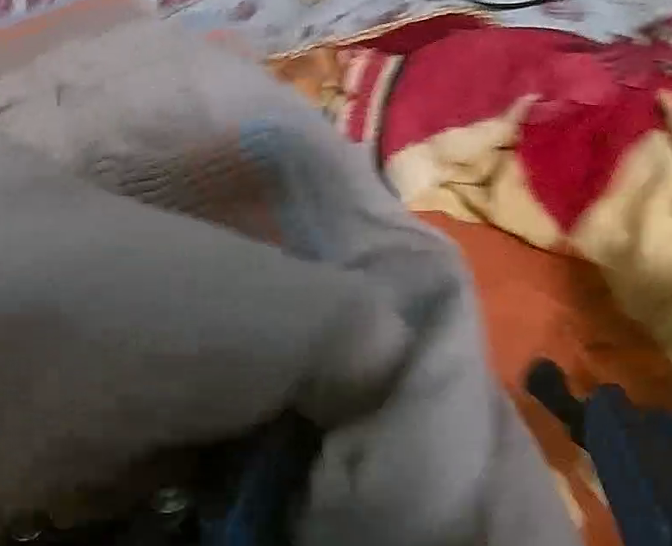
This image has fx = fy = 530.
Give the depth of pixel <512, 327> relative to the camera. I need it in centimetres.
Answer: 24.5 cm.
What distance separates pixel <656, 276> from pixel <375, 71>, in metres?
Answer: 0.195 m.
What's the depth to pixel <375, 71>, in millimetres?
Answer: 289 mm.
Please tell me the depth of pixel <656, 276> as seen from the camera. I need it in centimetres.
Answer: 24.0 cm.
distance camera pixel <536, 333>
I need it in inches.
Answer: 9.7 in.
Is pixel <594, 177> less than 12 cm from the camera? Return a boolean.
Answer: False
